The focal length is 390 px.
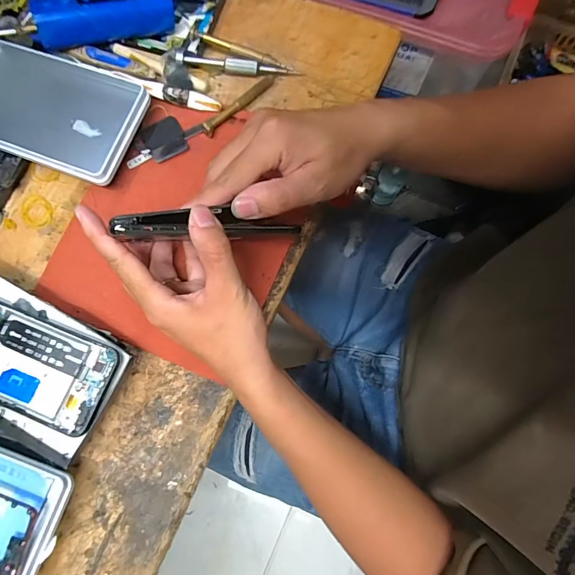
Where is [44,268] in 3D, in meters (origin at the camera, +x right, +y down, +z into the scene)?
(-0.231, -0.016, 0.354)

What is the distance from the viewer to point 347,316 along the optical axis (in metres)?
0.547

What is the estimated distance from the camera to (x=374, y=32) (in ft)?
1.465

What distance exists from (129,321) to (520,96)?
372 mm

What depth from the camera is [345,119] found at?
0.993 ft

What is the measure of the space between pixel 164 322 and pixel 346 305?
32.8 centimetres

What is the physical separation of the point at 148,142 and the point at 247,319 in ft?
0.742

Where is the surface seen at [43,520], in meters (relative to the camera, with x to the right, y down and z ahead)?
(-0.185, 0.177, 0.258)

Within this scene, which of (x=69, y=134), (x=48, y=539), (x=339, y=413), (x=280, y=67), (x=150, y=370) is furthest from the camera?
(x=339, y=413)

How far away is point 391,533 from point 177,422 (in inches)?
7.53

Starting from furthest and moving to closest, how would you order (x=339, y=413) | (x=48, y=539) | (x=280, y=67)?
(x=339, y=413) > (x=280, y=67) > (x=48, y=539)

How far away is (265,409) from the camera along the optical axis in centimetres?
27.8

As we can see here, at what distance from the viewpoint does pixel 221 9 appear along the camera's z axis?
448 mm

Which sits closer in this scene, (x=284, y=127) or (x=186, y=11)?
(x=284, y=127)

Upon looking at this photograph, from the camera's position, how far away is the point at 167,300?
0.885ft

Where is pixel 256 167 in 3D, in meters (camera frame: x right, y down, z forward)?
(-0.024, -0.080, 0.286)

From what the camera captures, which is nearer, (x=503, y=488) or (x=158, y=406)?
(x=503, y=488)

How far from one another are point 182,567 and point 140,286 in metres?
0.885

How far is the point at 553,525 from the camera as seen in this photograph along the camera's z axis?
223mm

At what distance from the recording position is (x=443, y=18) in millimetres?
489

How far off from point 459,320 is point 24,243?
42.3 cm

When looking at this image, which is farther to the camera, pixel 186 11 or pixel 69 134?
pixel 186 11

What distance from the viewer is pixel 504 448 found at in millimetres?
279
